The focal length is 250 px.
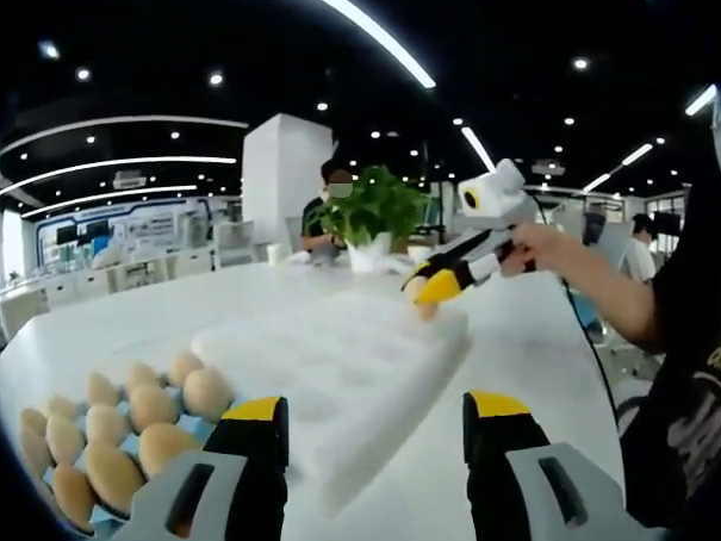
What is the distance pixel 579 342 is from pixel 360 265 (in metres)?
0.675

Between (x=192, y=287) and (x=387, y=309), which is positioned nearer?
(x=387, y=309)

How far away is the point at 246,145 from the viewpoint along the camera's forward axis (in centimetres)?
357.0

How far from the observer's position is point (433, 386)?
220mm

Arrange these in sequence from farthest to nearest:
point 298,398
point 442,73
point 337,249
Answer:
point 442,73
point 337,249
point 298,398

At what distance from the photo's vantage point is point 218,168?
4825mm

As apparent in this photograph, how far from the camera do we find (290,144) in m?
3.227

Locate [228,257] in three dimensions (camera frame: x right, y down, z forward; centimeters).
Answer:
(-153.8, -15.4, 265.8)

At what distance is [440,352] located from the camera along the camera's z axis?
246mm

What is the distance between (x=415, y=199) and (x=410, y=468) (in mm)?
776

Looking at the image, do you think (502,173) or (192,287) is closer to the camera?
(502,173)

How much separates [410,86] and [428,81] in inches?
29.60

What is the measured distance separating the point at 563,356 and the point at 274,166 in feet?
11.794

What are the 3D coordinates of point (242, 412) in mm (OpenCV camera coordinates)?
(-48, 56, 82)

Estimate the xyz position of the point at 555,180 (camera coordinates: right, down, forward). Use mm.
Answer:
(4764, -2274, 4555)

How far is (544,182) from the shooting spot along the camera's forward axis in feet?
15.617

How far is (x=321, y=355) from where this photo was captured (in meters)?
0.239

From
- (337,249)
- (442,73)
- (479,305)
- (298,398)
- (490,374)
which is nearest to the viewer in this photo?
(298,398)

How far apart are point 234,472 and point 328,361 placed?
18.2 cm

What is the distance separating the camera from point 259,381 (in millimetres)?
185

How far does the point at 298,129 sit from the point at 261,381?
153.86 inches

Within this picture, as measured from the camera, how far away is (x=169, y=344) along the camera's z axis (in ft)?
0.971

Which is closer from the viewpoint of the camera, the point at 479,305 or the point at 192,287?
the point at 479,305
